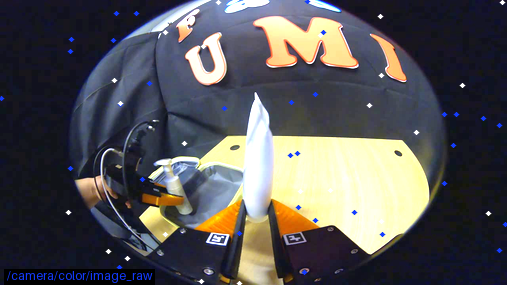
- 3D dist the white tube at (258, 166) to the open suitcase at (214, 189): 35cm
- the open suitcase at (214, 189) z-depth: 39cm
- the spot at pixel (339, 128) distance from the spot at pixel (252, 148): 55cm
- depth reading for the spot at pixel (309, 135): 58cm
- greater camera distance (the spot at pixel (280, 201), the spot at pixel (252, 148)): the spot at pixel (280, 201)
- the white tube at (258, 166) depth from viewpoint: 10cm
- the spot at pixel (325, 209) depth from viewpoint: 25cm
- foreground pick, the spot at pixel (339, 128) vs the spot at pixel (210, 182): the spot at pixel (210, 182)
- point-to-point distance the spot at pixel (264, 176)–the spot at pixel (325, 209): 28cm
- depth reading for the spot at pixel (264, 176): 10cm
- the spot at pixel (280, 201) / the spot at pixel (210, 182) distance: 26cm
